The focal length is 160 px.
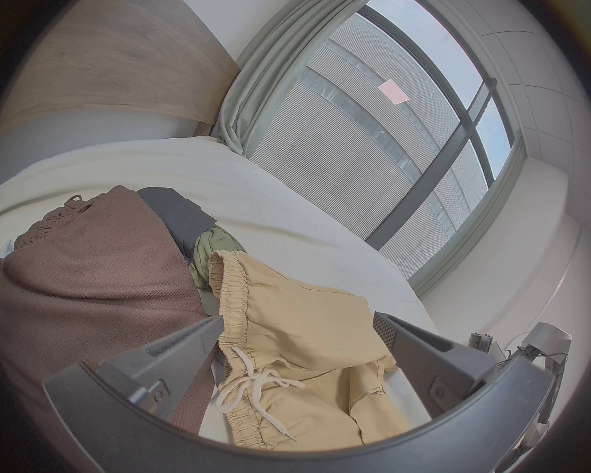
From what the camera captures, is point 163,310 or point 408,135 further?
point 408,135

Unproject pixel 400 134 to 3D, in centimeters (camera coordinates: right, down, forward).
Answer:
(84.5, -82.6, 99.8)

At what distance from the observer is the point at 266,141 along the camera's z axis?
3.350 feet

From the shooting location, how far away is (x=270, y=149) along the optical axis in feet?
3.460

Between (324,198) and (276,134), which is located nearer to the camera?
(276,134)

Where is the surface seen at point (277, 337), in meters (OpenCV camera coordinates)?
(-0.019, 0.106, 0.153)

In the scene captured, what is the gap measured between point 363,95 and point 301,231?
3.739 feet

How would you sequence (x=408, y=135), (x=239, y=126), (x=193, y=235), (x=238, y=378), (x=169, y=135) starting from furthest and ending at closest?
(x=408, y=135) > (x=239, y=126) > (x=169, y=135) > (x=193, y=235) > (x=238, y=378)

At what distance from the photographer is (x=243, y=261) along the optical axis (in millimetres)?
204

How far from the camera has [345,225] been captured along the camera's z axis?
4.604 feet

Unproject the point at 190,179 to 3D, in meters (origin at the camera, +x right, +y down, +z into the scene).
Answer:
(-0.288, -0.158, 0.380)

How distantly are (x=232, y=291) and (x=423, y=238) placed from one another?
1.833m

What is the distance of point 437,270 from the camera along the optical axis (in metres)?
1.387

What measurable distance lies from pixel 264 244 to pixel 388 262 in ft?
4.305

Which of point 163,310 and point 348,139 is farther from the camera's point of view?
point 348,139

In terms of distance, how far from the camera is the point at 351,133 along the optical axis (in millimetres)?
1010

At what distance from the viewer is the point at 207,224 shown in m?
0.253

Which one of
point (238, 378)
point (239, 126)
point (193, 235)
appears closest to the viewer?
point (238, 378)

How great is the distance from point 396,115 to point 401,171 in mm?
470

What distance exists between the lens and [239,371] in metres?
0.120

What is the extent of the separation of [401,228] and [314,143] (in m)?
1.065

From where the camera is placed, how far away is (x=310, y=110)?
3.028ft

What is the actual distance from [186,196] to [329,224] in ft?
2.569
